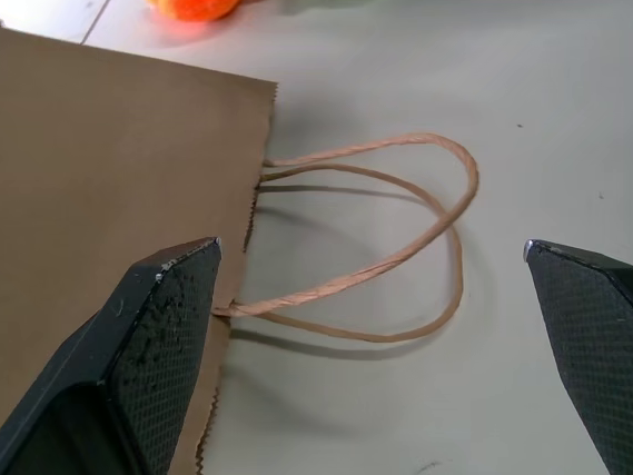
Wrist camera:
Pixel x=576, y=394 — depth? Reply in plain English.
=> I'd say 0.081 metres.
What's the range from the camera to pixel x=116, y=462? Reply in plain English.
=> 0.063 metres.
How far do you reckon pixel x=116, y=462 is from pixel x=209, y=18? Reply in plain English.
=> approx 0.317 metres
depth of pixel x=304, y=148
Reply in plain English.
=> 0.235 metres or so.
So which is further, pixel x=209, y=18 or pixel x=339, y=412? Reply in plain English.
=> Pixel x=209, y=18 lies farther out.
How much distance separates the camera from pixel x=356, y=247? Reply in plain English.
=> Depth: 0.197 metres.
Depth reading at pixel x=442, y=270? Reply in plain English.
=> Roughly 0.183 metres from the viewpoint.
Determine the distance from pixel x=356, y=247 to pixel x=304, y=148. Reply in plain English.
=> Approximately 0.069 metres.
